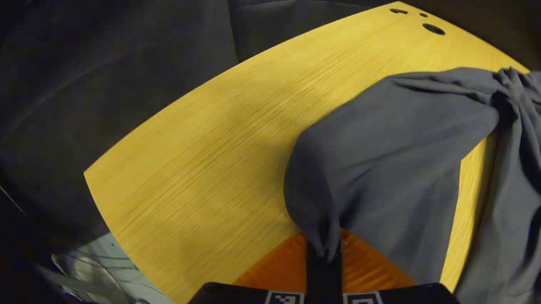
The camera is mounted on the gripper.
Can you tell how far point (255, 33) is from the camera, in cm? Roughly 55.0 cm from the viewpoint.
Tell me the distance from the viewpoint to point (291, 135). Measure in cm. About 19.6 cm.
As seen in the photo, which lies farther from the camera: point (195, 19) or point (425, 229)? Probably point (195, 19).
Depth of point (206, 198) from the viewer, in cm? 17.0 cm, roughly.
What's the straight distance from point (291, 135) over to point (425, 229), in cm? The distance is about 14.0 cm.
